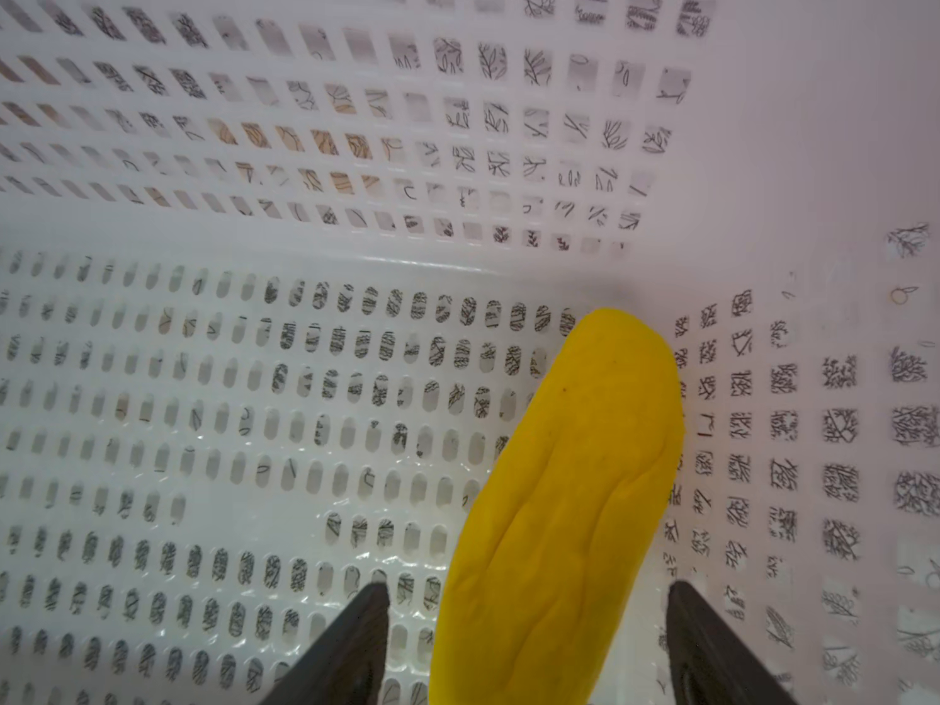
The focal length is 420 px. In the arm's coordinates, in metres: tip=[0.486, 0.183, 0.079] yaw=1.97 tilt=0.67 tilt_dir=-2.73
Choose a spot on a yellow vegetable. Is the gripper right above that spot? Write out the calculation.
Yellow vegetable: pixel (570, 502)
Spot straight below the gripper: (524, 597)
Gap right in the image ~ 0.012 m
Gap up in the image ~ 0.021 m
Image right, in the arm's axes = (cos(yaw), sin(yaw)) = (cos(1.97), sin(1.97)) = (-0.389, 0.921)
Image up, in the arm's axes = (-sin(yaw), cos(yaw)) = (-0.921, -0.389)
Move = gap right * image right + gap up * image up = 0.012 * (-0.389, 0.921) + 0.021 * (-0.921, -0.389) = (-0.024, 0.003) m
Goal = tip + move = (0.486, 0.183) + (-0.024, 0.003) = (0.462, 0.186) m
Length of the move = sqrt((-0.024)**2 + 0.003**2) = 0.024 m
Lined up (within 0.02 m)? 0.024 >= 0.02, so no
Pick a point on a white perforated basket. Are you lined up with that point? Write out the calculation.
White perforated basket: pixel (289, 224)
Spot straight below the gripper: (524, 597)
Gap right in the image ~ -0.087 m
Gap up in the image ~ 0.111 m
Image right, in the arm's axes = (cos(yaw), sin(yaw)) = (cos(1.97), sin(1.97)) = (-0.389, 0.921)
Image up, in the arm's axes = (-sin(yaw), cos(yaw)) = (-0.921, -0.389)
Move = gap right * image right + gap up * image up = -0.087 * (-0.389, 0.921) + 0.111 * (-0.921, -0.389) = (-0.068, -0.123) m
Goal = tip + move = (0.486, 0.183) + (-0.068, -0.123) = (0.418, 0.060) m
Length of the move = sqrt((-0.068)**2 + (-0.123)**2) = 0.141 m
Lined up (within 0.02 m)? 0.141 >= 0.02, so no
